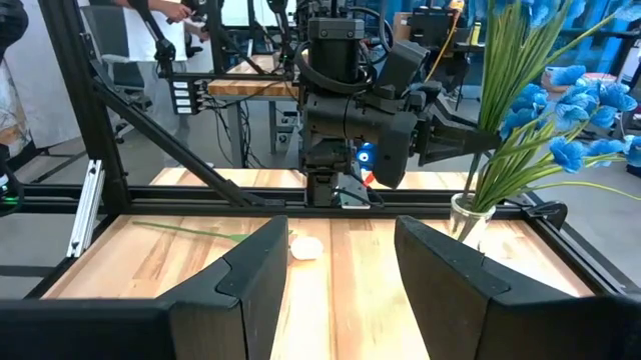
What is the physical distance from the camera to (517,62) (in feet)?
0.91

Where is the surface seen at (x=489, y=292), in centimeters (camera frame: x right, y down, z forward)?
(3.2, 2.2, 6.0)

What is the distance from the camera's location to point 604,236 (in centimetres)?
192.8

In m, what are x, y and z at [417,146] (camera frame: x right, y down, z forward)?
(0.098, -0.030, 0.325)

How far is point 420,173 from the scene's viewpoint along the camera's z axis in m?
0.73

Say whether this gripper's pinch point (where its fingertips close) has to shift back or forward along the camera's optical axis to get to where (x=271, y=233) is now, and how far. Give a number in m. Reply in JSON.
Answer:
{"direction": "back", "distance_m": 0.020}

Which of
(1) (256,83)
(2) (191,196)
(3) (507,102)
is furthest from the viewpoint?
(1) (256,83)

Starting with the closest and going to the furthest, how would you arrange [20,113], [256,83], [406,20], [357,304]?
[357,304], [256,83], [20,113], [406,20]

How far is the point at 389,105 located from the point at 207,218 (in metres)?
0.38

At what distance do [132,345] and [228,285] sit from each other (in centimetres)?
2.8

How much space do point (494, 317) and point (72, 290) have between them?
519 mm

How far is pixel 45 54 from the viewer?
2.51 m

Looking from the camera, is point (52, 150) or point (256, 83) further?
point (52, 150)

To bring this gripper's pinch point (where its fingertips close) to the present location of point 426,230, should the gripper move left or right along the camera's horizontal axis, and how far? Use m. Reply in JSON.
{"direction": "right", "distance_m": 0.020}

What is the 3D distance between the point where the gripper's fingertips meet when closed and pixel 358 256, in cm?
39.9

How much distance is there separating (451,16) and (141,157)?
129.79 inches

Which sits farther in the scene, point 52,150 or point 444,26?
point 444,26

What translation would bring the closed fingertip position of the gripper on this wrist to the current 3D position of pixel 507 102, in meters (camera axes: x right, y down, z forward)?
(0.161, -0.086, 0.185)

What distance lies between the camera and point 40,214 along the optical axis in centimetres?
57.8

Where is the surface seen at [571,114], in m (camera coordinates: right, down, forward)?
(0.204, -0.050, 0.260)

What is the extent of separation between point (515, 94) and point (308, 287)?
0.33m

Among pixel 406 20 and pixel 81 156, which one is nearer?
pixel 81 156

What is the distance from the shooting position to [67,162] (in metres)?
2.49

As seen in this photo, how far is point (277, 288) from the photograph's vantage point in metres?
0.09

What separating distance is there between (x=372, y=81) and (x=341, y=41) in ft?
0.17

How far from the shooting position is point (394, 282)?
445 mm

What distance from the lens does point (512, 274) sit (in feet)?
0.22
